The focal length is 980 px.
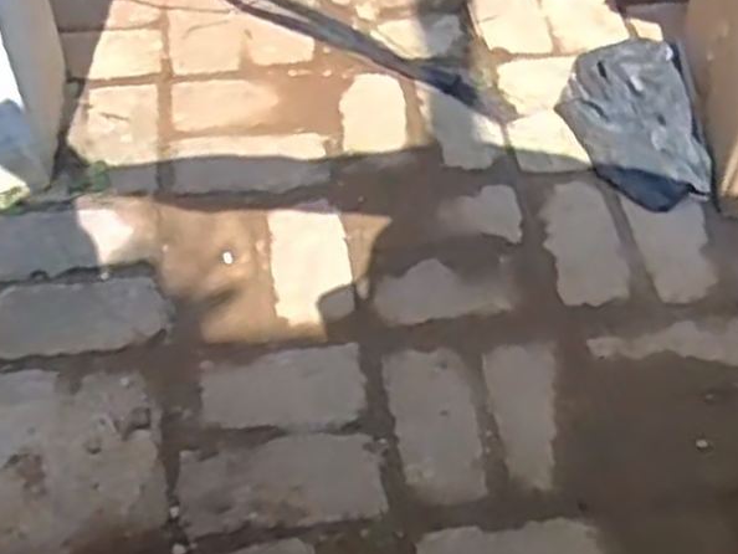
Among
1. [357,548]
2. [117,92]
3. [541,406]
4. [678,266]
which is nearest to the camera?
[357,548]

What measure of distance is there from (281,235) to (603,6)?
0.640 meters

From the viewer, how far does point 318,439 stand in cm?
100.9

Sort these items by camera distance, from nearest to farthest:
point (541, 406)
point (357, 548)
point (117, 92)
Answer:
point (357, 548) → point (541, 406) → point (117, 92)

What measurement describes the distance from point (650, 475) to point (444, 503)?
0.701 ft

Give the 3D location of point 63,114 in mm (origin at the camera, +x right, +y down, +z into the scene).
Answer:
(-399, -212, 1273)

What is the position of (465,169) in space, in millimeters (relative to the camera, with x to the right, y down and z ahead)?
(123, -137, 1256)

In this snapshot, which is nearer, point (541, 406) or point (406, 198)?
point (541, 406)

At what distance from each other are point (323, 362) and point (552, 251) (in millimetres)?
315

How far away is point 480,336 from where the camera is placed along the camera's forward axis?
1.093 m

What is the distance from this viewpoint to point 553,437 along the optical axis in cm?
101.9

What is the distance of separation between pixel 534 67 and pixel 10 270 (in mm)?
751

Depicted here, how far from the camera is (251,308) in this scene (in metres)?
1.108

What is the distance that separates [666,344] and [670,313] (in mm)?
44

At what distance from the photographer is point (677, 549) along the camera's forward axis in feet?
3.108

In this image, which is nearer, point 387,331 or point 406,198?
point 387,331

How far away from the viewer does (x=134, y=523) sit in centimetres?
94.5

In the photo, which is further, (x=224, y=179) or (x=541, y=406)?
(x=224, y=179)

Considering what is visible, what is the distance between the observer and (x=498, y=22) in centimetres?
144.9

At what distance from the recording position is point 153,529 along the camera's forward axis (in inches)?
37.10

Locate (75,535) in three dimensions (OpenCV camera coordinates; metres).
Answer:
(-0.284, 0.250, 0.934)

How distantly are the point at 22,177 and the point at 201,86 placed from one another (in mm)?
284

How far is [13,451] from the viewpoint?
3.232ft
